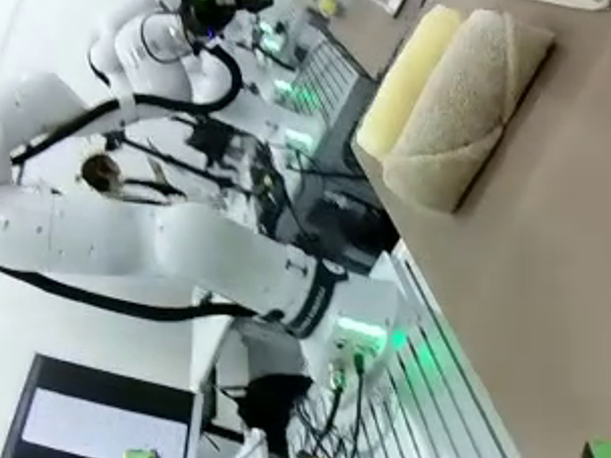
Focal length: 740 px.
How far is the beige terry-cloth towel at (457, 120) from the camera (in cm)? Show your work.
Physical size ≈ 20.8 cm
Edge pixels: (412, 202), (514, 18)
Apparent size = √((514 − 412)² + (202 − 18)²) = 210 px
Distance from the camera = focal length × physical size ÷ apparent size = 740 × 20.8 ÷ 210 = 73.3 cm
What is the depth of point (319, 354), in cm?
112.5
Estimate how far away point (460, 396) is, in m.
0.888
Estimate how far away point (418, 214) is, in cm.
84.9
